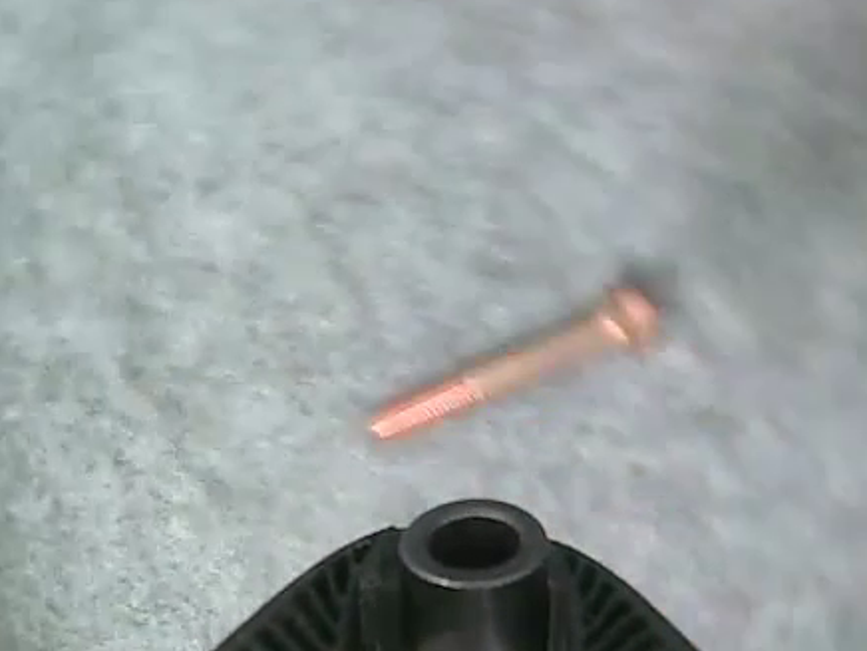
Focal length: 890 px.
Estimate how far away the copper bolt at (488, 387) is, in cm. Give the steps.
Real size ≈ 7.6 cm
Edge pixels: (386, 439), (652, 305)
Size in the image = √((652 − 386)² + (439 − 305)²) = 298 px
Distance = focal length × real size ÷ size in the image = 890 × 7.6 ÷ 298 = 22.7 cm
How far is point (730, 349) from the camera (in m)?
0.223
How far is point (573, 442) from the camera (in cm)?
23.0
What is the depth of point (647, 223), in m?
0.214
